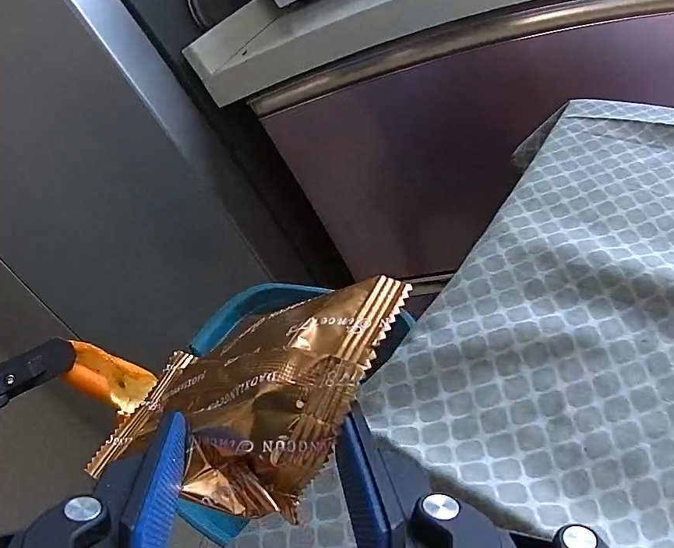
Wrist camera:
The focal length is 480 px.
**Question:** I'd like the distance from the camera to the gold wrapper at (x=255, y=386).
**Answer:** 124 millimetres

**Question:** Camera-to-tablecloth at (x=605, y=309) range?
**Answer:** 186 millimetres

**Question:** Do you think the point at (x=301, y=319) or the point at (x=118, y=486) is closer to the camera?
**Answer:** The point at (x=118, y=486)

